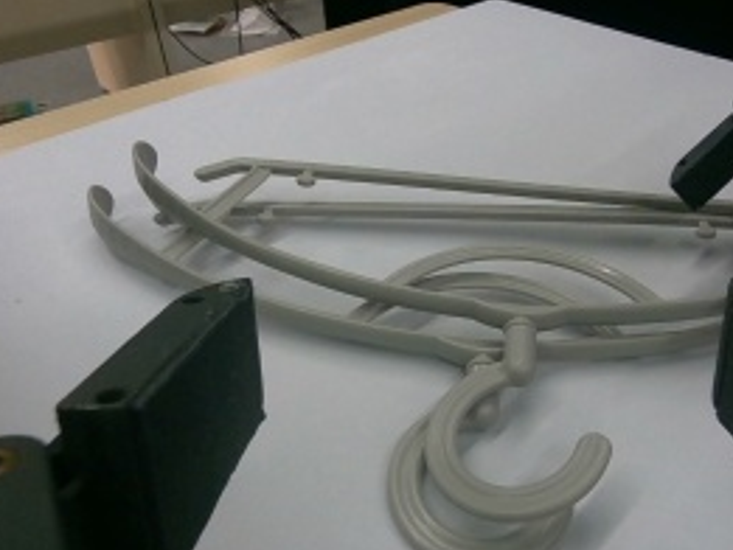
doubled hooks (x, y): (506, 492)
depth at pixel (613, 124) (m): 0.429
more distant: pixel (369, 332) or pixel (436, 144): pixel (436, 144)
